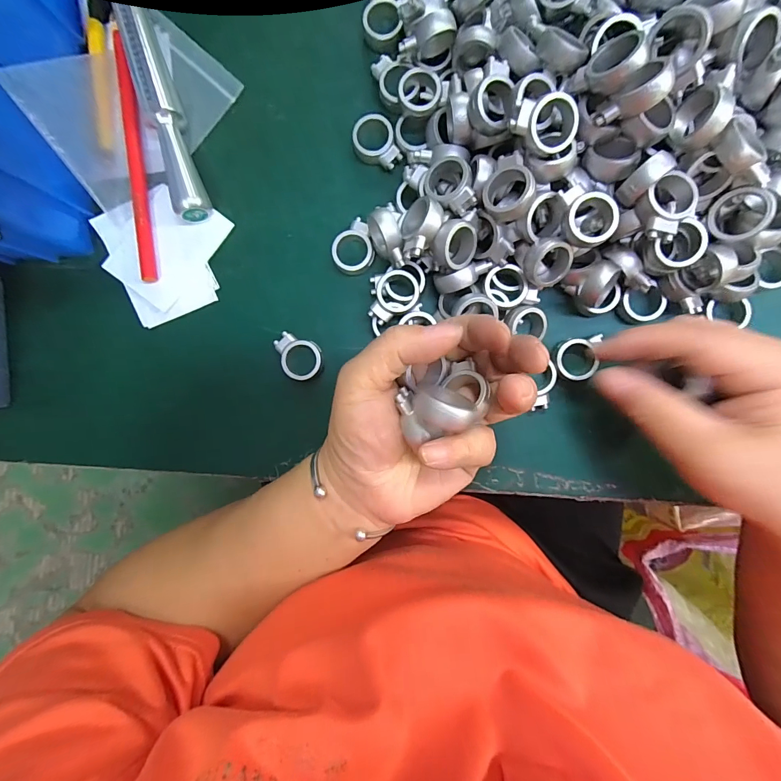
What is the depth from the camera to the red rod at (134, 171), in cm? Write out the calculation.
Edge pixels: (120, 36), (150, 283)
True size across the view ≈ 15.6 cm
Size in pixels = √((150 − 120)² + (283 − 36)²) = 249 px
Focal length ≈ 380 px
Distance = focal length × true size ÷ size in pixels = 380 × 15.6 ÷ 249 = 23.8 cm
